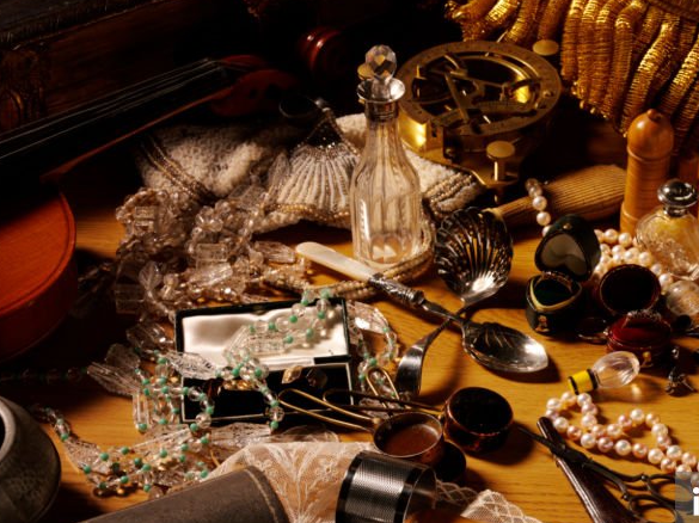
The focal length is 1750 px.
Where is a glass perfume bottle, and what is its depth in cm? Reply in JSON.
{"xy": [384, 172], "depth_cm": 97.9}
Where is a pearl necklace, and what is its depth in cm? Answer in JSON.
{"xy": [688, 461], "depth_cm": 91.1}
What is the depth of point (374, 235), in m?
1.003
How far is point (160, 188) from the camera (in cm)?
100.6
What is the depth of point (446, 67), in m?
1.065
